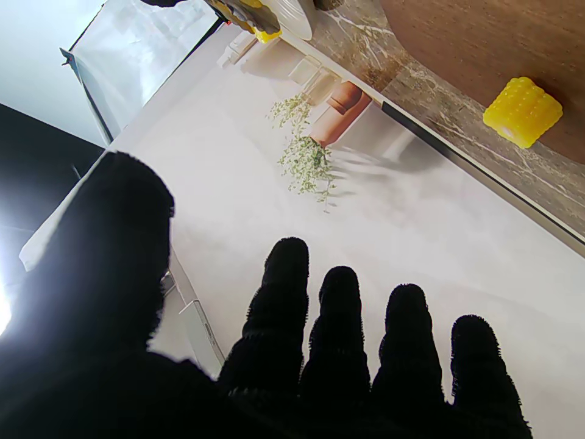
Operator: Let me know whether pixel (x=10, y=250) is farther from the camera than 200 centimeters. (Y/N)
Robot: Y
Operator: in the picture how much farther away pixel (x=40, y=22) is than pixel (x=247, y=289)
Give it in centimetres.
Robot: 158 centimeters
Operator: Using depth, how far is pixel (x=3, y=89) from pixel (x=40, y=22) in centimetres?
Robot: 66 centimeters
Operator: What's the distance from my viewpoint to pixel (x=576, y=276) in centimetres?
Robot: 49 centimeters
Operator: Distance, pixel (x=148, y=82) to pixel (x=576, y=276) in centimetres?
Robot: 251 centimeters
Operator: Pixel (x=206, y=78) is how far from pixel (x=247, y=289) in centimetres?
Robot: 77 centimeters
